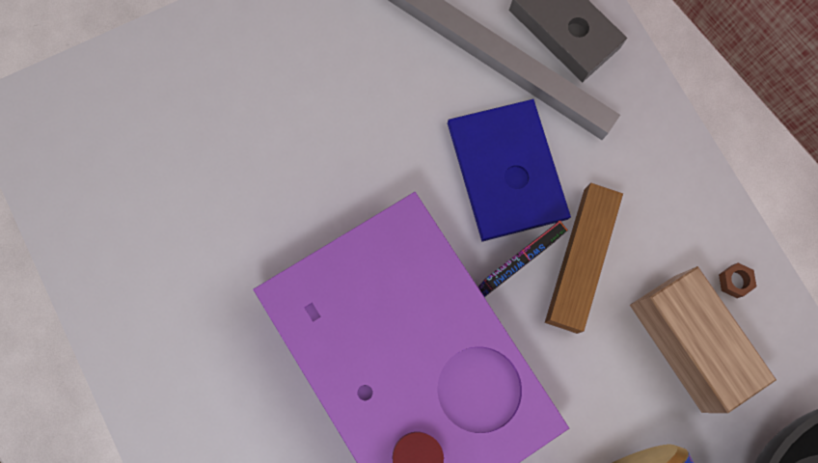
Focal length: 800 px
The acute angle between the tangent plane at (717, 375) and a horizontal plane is 0°.
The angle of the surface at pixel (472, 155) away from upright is 90°.
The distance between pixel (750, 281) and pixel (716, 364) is 3 inches.
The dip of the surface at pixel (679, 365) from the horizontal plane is 90°.
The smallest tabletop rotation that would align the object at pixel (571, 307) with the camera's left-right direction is 71°.
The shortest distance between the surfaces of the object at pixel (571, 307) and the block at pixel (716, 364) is 1 inch.
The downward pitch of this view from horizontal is 78°.
